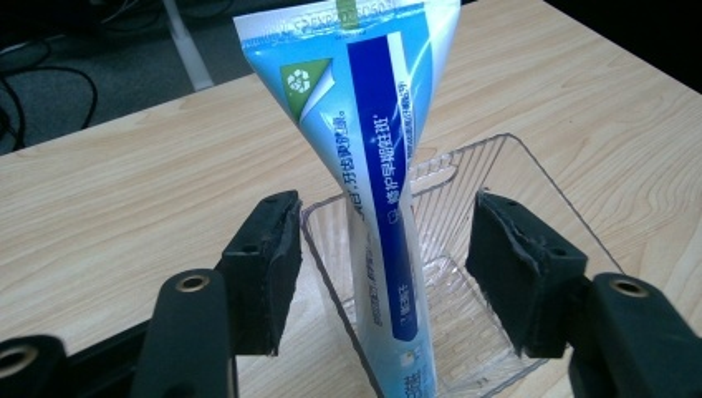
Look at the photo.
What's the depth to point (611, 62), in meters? Roughly 0.400 meters.
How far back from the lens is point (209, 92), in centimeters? I'd estimate 34.9 centimeters.
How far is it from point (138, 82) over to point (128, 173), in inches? It comes to 48.4 inches.
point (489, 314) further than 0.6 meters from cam No
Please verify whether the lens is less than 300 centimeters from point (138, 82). Yes
